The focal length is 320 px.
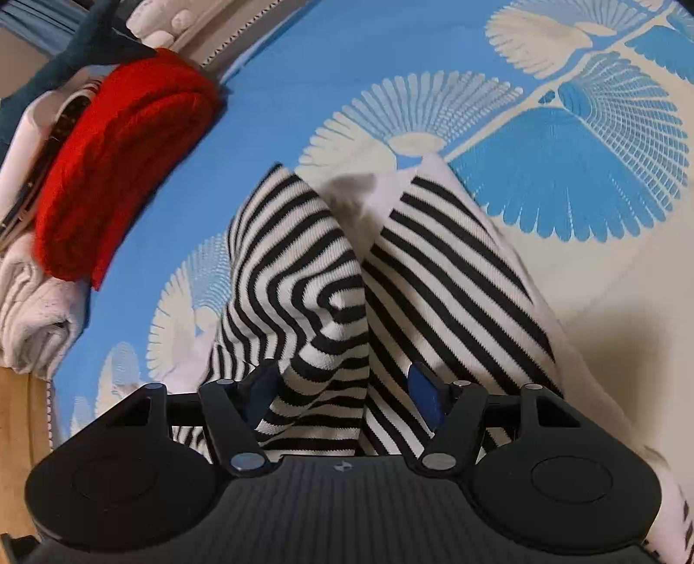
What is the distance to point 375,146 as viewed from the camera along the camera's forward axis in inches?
11.68

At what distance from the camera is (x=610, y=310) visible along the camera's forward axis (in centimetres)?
15.4

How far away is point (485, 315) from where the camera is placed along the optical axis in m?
0.192

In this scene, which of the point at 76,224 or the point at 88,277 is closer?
the point at 76,224

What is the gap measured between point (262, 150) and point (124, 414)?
1.348 feet

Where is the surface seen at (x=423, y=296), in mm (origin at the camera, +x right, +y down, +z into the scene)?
(53, 4, 218)

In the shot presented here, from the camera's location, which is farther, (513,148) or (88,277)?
(88,277)

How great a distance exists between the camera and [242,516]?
42mm

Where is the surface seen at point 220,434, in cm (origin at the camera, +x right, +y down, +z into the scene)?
(-2.9, 3.3, 6.6)

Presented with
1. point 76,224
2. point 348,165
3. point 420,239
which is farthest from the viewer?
point 76,224

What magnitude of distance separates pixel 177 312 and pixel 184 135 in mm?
372

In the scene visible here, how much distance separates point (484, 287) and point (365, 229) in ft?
0.355

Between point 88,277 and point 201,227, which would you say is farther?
point 88,277

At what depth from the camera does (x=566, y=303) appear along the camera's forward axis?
17.3 cm

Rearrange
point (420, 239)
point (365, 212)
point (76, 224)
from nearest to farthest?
point (420, 239) → point (365, 212) → point (76, 224)

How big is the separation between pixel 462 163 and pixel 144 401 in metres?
0.264

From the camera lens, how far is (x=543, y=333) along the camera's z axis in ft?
0.559

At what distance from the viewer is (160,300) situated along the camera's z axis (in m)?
0.435

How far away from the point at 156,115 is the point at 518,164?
0.577 metres

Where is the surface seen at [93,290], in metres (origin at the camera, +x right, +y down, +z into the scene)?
(-0.674, -0.004, 0.677)

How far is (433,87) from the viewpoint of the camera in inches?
11.07

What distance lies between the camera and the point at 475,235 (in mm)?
208

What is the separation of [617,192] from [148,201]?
2.538 ft
